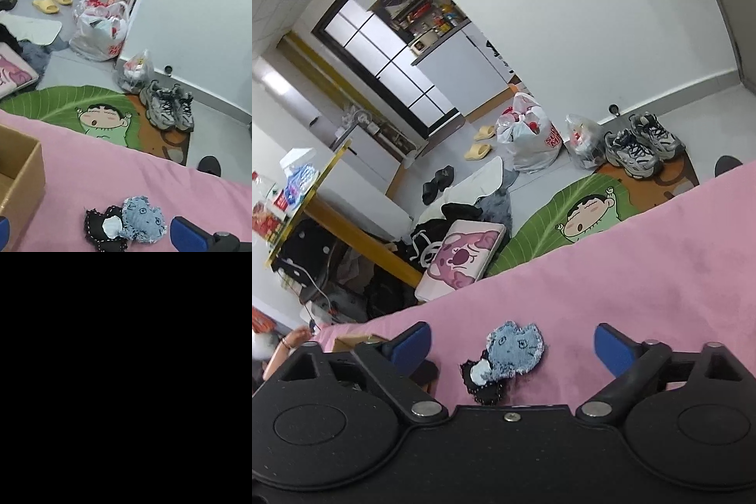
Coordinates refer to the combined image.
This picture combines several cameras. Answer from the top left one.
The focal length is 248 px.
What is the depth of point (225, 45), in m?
1.00
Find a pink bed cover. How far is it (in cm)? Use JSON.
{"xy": [99, 164], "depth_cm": 34.4}
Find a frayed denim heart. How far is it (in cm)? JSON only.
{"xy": [144, 220], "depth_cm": 29.0}
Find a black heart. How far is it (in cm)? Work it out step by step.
Position in the image: (104, 242)
Opposite edges: (86, 238), (119, 232)
Apparent size = sqrt((119 - 86)^2 + (238 - 232)^2) = 34 px
Physical size ≈ 4.0 cm
Depth = focal length * physical size / apparent size = 248 * 4.0 / 34 = 29.2 cm
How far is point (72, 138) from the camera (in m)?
0.36
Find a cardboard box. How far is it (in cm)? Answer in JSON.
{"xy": [23, 171], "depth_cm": 20.2}
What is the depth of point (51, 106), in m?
1.00
